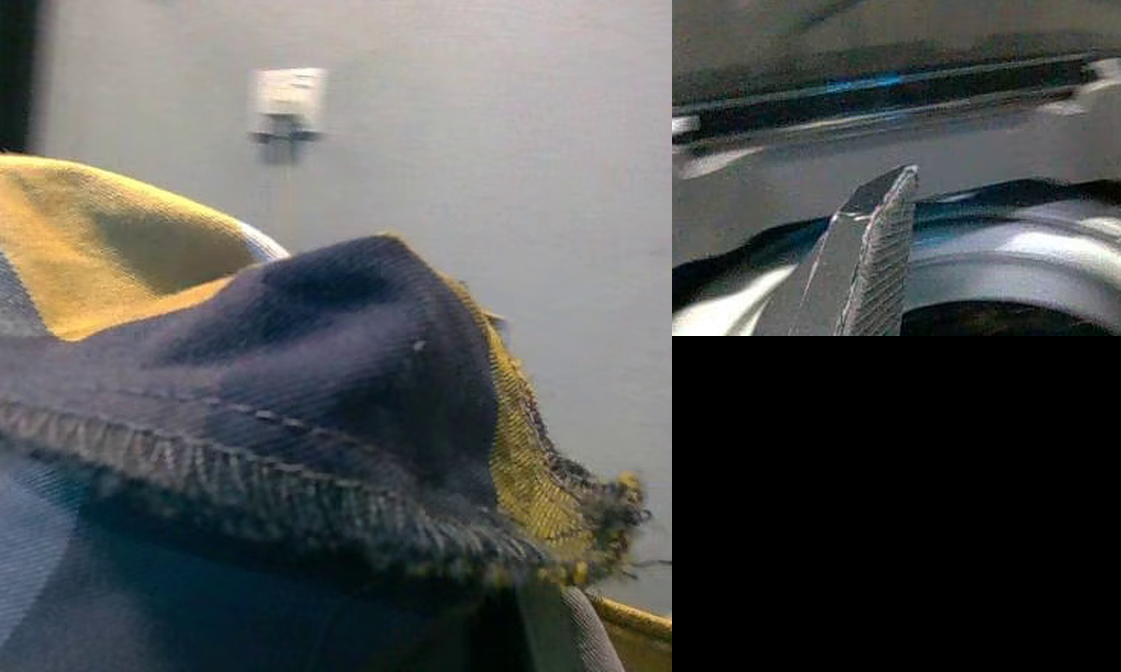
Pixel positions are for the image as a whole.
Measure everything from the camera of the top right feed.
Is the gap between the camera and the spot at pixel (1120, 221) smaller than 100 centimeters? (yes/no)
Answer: yes
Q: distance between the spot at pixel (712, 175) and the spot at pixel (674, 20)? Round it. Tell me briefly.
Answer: Close to 11 centimeters.
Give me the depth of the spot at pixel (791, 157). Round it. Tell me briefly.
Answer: Roughly 49 centimeters from the viewpoint.
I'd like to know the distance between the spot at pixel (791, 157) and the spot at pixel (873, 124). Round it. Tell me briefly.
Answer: Roughly 7 centimeters.
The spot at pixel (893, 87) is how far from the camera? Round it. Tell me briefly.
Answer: Roughly 50 centimeters from the viewpoint.
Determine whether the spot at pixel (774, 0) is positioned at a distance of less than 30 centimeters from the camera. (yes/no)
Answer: no
